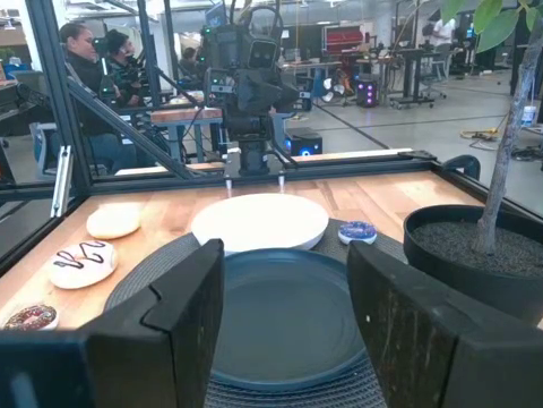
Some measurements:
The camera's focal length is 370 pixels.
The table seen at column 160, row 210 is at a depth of 65cm.
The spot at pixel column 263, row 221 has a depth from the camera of 55cm.
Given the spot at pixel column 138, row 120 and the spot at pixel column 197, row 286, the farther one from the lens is the spot at pixel column 138, row 120.
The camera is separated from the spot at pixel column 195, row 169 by 80cm.
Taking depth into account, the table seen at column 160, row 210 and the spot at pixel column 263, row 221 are 22cm apart.
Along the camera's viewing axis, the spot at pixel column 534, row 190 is 295cm out.
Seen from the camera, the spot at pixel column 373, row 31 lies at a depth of 374cm.
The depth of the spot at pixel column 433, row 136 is 354cm.
